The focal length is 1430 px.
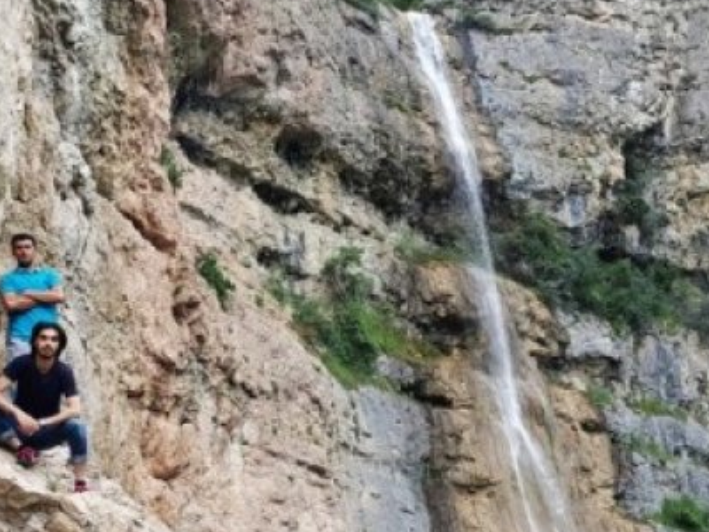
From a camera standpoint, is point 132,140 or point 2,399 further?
point 132,140

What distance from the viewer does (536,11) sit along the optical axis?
31.4 meters

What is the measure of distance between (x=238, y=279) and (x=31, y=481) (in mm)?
12937

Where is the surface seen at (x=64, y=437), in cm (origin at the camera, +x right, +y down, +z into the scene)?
(-194, 115, 951)

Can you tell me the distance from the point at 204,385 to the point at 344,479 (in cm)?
288

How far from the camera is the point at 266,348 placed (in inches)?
812

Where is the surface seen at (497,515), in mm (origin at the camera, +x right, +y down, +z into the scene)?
(2178, 3810, 21957)

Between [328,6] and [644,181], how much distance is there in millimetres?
8244

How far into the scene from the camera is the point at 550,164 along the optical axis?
2893 cm

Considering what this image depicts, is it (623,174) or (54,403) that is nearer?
(54,403)

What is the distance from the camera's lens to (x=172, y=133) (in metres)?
22.1

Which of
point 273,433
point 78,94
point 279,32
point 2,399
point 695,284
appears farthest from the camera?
point 695,284

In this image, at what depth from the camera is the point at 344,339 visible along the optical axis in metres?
22.8

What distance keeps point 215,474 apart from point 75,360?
4.41 metres

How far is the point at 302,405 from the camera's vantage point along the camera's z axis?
2043 centimetres

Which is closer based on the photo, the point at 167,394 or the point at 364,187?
the point at 167,394

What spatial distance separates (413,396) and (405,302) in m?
2.26

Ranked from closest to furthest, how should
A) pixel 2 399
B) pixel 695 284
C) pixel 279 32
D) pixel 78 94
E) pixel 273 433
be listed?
pixel 2 399, pixel 78 94, pixel 273 433, pixel 279 32, pixel 695 284

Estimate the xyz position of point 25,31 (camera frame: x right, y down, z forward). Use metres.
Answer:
(-3.30, -2.36, 14.32)

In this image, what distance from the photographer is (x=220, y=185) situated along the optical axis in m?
22.6

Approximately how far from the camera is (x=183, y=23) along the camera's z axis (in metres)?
21.1

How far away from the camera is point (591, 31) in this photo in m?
31.4

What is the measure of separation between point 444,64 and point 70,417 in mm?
21396
